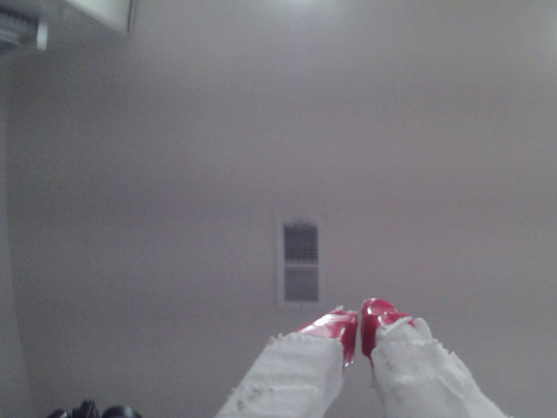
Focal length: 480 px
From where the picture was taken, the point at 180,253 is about 39in away.
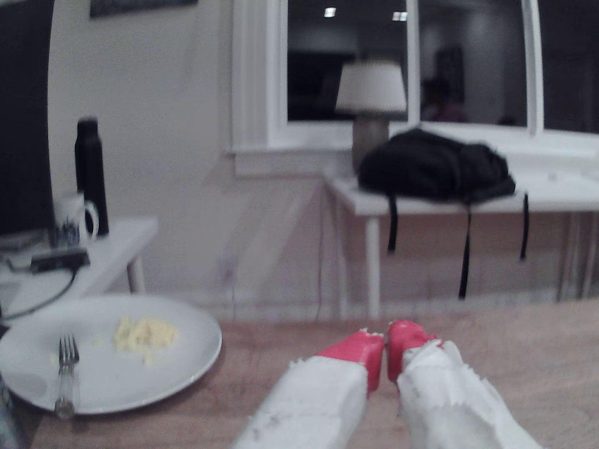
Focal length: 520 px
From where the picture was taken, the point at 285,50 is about 64in away.
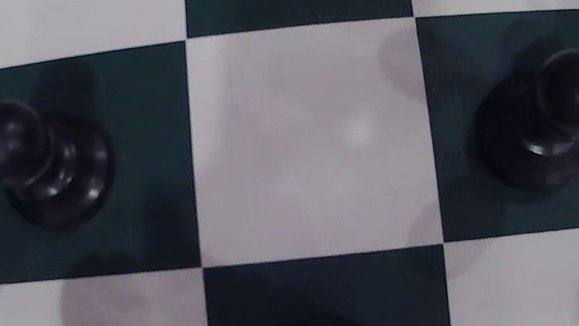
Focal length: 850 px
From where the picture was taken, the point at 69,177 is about 5in away.
